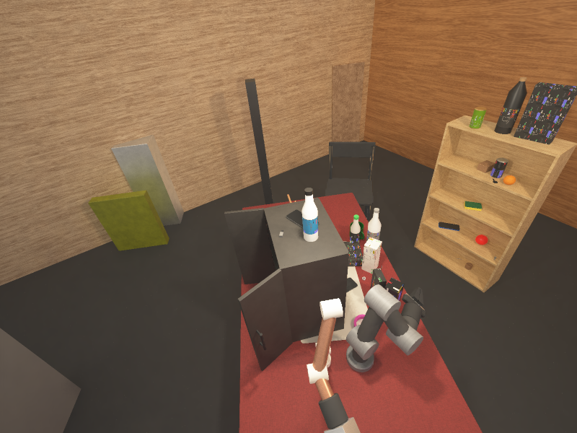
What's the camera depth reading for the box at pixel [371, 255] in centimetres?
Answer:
It's 158.3 centimetres away.
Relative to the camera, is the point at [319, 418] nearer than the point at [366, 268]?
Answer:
yep
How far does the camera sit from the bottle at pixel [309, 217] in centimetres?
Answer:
Depth: 107.0 centimetres.
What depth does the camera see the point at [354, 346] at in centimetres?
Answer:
About 118.0 centimetres.
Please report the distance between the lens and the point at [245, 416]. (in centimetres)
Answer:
Around 115.5 centimetres.
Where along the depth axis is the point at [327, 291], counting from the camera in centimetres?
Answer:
119.8 centimetres or so.
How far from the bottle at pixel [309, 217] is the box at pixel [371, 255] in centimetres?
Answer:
67.2 centimetres
